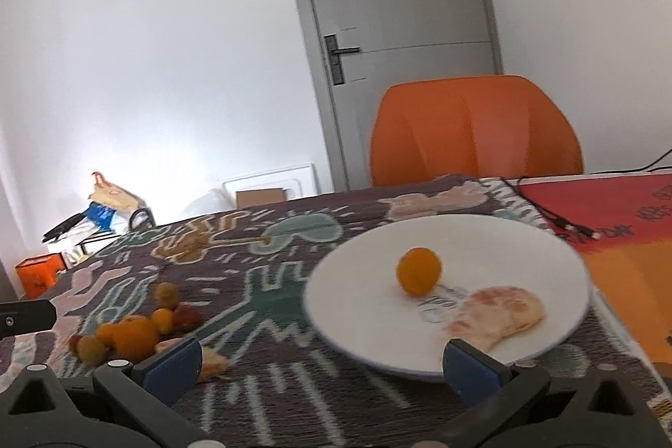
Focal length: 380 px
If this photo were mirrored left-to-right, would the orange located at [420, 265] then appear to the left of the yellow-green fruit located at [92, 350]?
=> yes
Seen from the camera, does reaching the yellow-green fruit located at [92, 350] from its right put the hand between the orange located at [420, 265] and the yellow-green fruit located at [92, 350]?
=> yes
